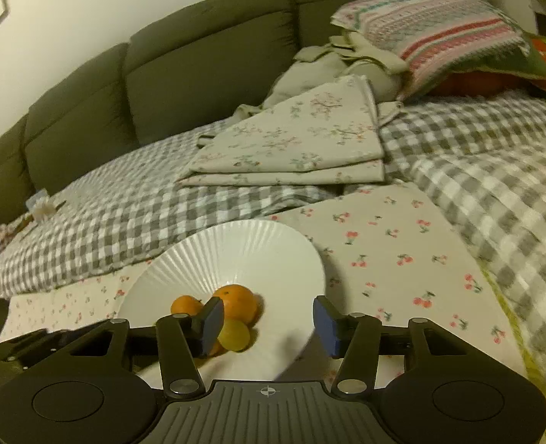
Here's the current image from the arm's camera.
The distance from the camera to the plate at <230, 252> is 12.1 inches.
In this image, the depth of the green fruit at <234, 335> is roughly 8.4 inches.
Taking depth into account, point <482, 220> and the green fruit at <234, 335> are 9.1 inches apart.
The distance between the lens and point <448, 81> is 16.0 inches.
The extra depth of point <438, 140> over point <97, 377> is 11.4 inches.
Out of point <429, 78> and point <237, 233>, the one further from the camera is point <429, 78>.
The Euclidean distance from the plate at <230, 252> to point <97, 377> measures 10.1 inches.
